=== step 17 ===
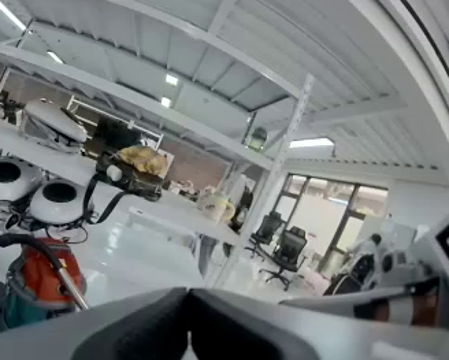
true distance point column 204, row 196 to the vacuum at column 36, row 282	1.03 m.
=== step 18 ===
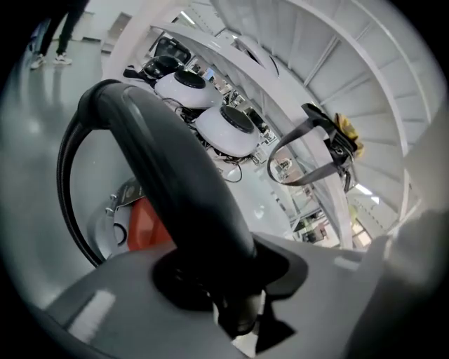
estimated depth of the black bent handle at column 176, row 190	0.05 m.
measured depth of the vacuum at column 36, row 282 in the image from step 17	0.47 m.
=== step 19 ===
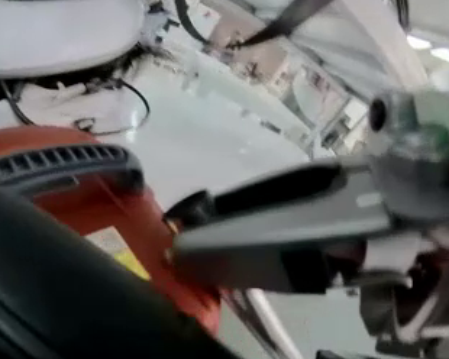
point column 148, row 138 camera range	0.42 m.
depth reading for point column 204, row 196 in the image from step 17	1.34 m.
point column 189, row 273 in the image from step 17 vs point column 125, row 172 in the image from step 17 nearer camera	Point column 125, row 172 in the image from step 17.
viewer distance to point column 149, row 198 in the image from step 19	0.19 m.
